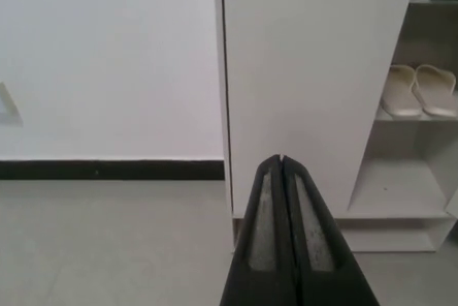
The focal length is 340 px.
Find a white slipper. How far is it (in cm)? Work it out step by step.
Pixel: (434, 84)
Opposite edges: (413, 90), (453, 90)
Apparent size = 453 - 413 = 40 px
True size ≈ 9.2 cm
Distance = focal length × true size / apparent size = 340 × 9.2 / 40 = 78.2 cm
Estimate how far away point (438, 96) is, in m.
0.743
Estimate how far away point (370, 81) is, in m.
0.575
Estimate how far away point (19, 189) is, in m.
1.064
